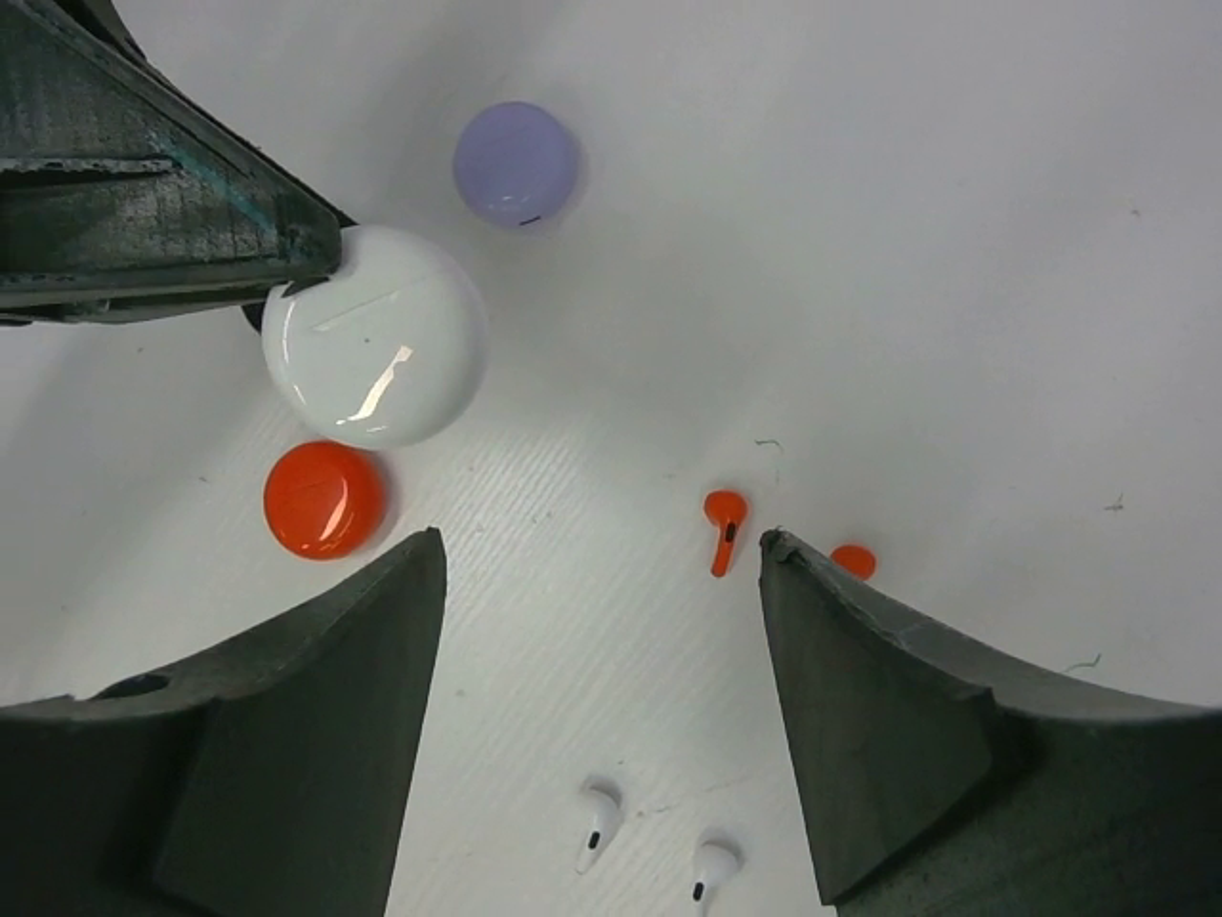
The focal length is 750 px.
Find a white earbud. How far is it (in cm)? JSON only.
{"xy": [600, 797], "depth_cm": 28.9}
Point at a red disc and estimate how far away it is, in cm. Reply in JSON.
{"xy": [325, 491], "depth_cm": 29.7}
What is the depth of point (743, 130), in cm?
29.5
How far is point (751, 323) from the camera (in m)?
0.29
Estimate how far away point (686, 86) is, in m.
0.30
